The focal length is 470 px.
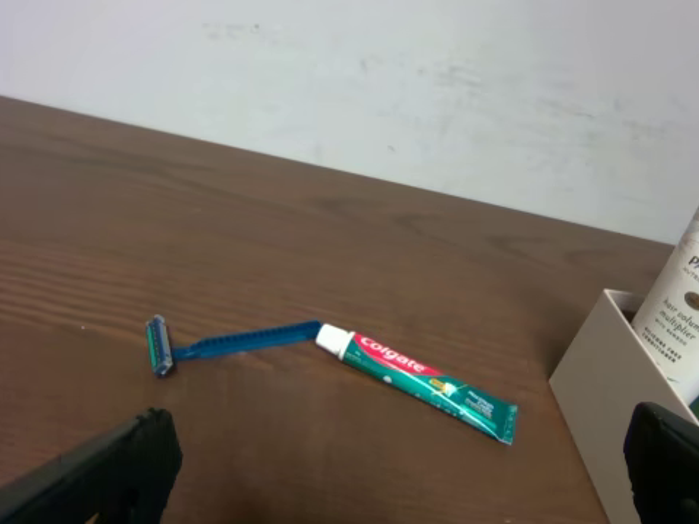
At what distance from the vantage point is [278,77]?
56.2cm

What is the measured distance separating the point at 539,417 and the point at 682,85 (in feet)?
1.476

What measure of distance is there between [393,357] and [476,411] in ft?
0.214

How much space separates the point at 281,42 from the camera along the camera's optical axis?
0.541 metres

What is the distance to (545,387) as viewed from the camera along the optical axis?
0.350 metres

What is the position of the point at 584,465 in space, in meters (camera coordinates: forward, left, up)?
(0.296, -0.155, -0.134)

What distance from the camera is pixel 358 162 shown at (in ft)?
1.996

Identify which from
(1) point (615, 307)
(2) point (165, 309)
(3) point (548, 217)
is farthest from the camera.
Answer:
(3) point (548, 217)

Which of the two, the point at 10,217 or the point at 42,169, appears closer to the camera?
the point at 10,217

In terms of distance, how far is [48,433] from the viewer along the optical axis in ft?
0.852

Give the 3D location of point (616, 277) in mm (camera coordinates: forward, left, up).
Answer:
(518, -308, -18)

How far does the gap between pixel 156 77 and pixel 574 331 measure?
1.775 feet

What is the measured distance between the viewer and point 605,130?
55.3 cm

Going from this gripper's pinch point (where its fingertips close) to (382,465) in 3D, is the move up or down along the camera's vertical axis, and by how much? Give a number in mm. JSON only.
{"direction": "down", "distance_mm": 84}

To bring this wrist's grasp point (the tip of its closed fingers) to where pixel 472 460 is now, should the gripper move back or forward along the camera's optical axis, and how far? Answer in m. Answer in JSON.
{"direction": "forward", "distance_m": 0.190}

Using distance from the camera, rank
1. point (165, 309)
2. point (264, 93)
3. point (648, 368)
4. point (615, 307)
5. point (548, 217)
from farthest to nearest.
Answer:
point (548, 217)
point (264, 93)
point (165, 309)
point (615, 307)
point (648, 368)

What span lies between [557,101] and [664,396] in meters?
0.407

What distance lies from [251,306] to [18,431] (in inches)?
6.18

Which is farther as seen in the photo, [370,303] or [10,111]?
[10,111]

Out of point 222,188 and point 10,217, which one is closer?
point 10,217

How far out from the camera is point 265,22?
532 millimetres

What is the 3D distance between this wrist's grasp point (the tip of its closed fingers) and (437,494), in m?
0.199

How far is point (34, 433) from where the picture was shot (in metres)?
0.259

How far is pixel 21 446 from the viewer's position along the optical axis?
252 millimetres

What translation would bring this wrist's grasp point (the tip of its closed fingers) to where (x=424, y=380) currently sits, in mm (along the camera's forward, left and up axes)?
(218, -43, -45)

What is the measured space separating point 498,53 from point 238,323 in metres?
0.412

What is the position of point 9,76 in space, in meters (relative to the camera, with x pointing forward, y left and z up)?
(0.595, 0.401, 0.220)
